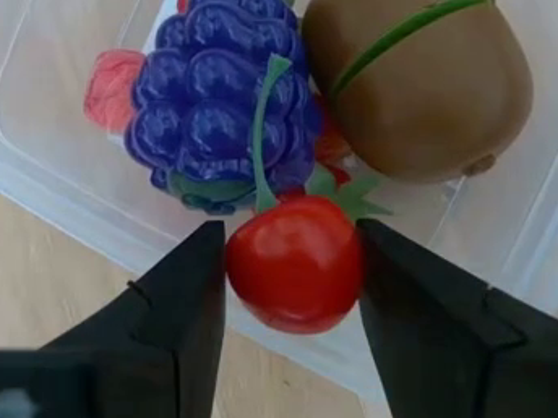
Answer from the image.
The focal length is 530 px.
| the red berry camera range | 9 centimeters |
